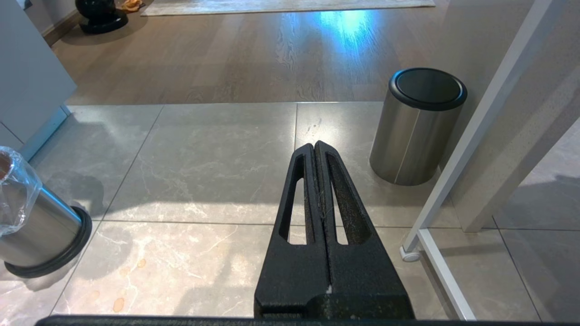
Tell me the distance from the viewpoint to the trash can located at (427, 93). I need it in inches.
31in
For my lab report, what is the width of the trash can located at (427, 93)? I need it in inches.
8in
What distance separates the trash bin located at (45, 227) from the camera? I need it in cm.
75cm
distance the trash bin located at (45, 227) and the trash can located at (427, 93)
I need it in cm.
107cm
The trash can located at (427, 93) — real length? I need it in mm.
359mm
